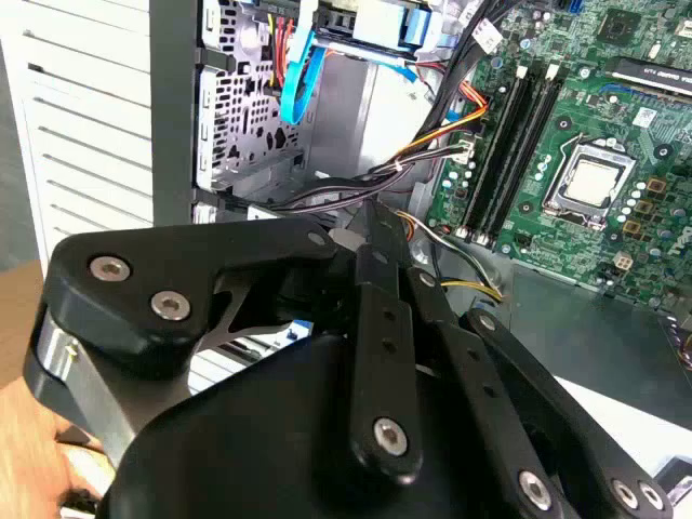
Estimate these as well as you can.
The spot at pixel column 494, row 394 lies at roughly eighty-seven millimetres from the camera.
The spot at pixel column 102, row 422 appears at a camera distance of seventy-two millimetres.
Seen from the camera, the spot at pixel column 199, row 261 lies at a depth of eighty-eight millimetres.
Relative to the camera, the spot at pixel column 412, row 373 sits at a depth of eighty millimetres.
